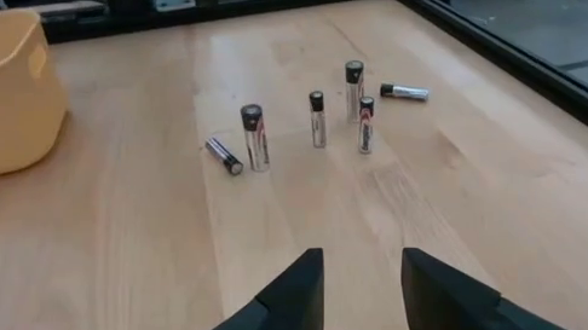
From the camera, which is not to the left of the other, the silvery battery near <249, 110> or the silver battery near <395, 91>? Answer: The silver battery
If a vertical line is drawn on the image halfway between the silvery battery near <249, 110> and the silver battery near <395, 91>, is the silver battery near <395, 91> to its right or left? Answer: Right
